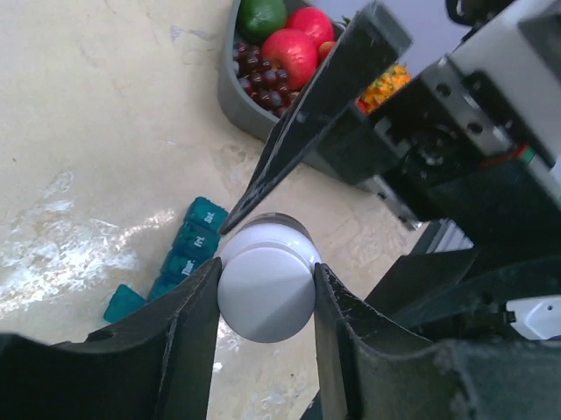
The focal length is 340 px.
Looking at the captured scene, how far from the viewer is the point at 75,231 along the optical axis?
292 mm

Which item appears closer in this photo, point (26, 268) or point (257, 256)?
point (257, 256)

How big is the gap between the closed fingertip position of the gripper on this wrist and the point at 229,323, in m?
0.028

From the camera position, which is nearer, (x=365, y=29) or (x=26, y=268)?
(x=365, y=29)

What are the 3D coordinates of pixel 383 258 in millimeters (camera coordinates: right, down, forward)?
(152, 71, 532)

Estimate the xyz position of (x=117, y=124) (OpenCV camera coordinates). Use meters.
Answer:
(-0.171, -0.089, 0.344)

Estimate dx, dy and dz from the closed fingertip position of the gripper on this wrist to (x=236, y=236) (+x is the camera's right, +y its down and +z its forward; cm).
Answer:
(-1.4, -1.4, 0.1)

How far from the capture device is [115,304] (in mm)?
251

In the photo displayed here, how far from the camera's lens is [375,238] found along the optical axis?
0.536 meters

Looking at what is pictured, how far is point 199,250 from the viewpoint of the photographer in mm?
329

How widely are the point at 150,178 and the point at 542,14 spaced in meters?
0.326

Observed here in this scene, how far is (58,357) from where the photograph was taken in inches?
1.54

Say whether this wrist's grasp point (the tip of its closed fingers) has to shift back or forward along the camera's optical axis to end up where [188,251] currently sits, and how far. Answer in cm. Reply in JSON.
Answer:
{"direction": "forward", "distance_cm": 17.5}

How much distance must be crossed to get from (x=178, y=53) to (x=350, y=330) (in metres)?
0.433

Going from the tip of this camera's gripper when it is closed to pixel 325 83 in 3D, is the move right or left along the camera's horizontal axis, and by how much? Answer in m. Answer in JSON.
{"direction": "right", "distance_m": 0.024}

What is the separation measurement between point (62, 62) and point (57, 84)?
0.089 ft

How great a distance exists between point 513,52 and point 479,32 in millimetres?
14

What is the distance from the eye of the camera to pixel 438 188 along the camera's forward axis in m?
0.160

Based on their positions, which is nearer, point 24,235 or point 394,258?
point 24,235

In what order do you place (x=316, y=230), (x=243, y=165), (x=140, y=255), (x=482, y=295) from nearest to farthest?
(x=482, y=295) → (x=140, y=255) → (x=243, y=165) → (x=316, y=230)

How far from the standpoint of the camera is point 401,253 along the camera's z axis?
56.5 centimetres

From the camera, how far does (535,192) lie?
0.131 metres

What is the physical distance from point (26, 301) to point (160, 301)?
0.764 feet

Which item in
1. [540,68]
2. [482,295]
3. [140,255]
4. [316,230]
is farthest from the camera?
[316,230]

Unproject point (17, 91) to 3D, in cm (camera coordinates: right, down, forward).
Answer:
(-23.7, -10.7, 29.9)

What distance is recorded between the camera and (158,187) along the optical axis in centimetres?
34.9

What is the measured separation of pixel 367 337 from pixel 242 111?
36.2 cm
